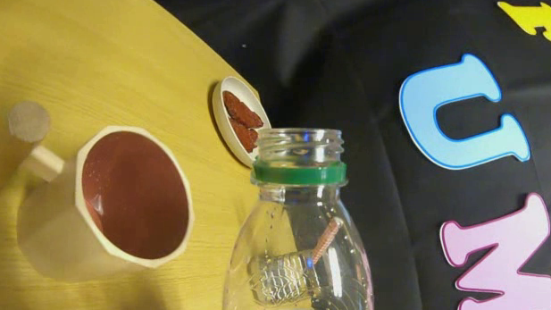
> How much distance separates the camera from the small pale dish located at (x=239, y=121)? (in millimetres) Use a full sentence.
The depth of the small pale dish located at (x=239, y=121) is 635 mm.
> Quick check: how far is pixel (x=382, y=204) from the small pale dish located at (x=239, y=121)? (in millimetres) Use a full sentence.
The real-world distance between pixel (x=382, y=204) and the small pale dish located at (x=239, y=121) is approximately 382 mm.
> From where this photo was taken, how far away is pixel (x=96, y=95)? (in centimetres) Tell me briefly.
In camera coordinates, pixel (x=96, y=95) has a depth of 32.9 cm.
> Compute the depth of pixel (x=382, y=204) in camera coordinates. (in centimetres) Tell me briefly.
Pixel (x=382, y=204) appears at a camera distance of 62.4 cm.
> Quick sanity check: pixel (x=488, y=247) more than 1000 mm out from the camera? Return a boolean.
False
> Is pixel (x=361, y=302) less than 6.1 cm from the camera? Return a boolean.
False
